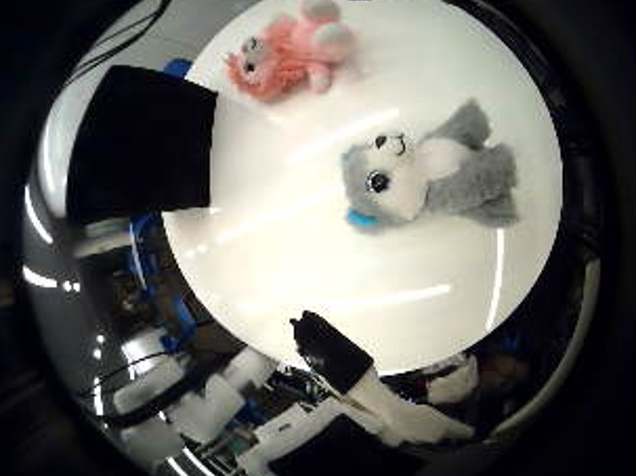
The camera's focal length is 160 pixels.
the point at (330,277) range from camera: 19.9 cm
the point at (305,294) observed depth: 22.0 cm
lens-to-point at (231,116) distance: 22.0 cm
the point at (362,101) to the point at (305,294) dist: 26.1 cm
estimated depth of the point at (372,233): 16.8 cm
